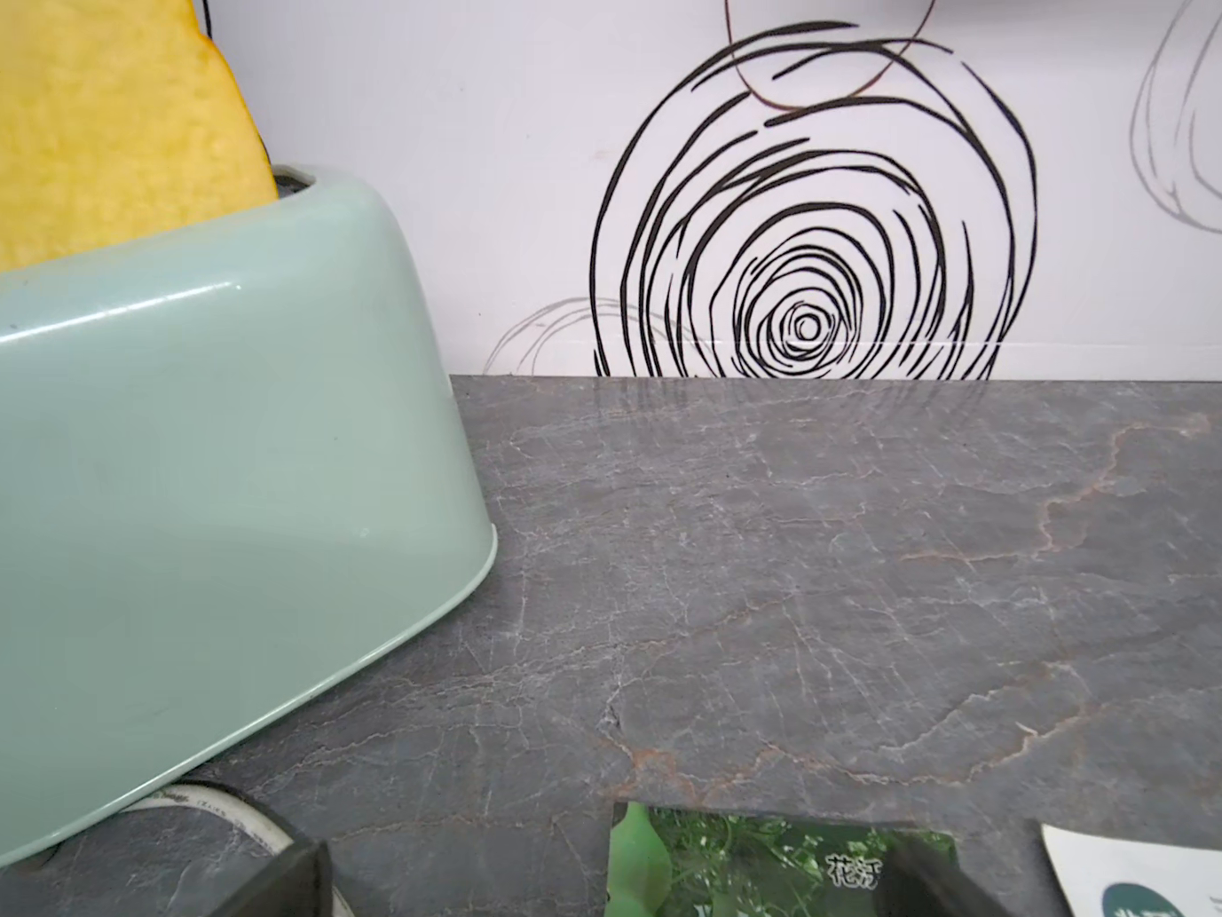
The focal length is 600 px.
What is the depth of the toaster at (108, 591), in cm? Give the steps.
Actual size ≈ 15.5 cm
Edge pixels: (18, 271), (163, 783)
Apparent size = √((163 − 18)² + (783 − 271)²) = 532 px
Distance = focal length × actual size / apparent size = 600 × 15.5 / 532 = 17.5 cm
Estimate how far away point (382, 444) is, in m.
0.211
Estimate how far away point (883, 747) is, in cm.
23.1
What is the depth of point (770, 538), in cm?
31.6
